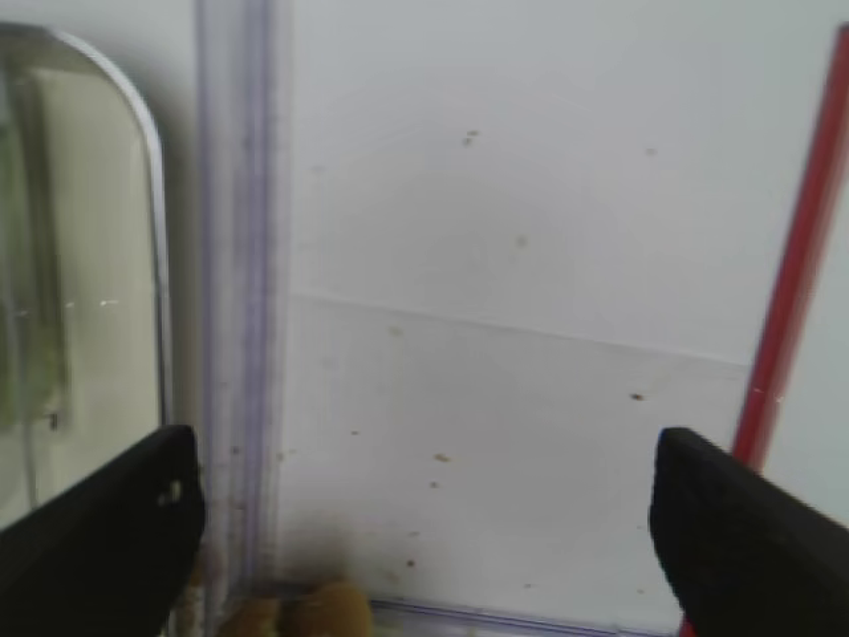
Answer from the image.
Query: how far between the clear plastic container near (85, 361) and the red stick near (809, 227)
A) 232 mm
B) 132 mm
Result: A
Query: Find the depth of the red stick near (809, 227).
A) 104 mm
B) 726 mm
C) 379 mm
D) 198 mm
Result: D
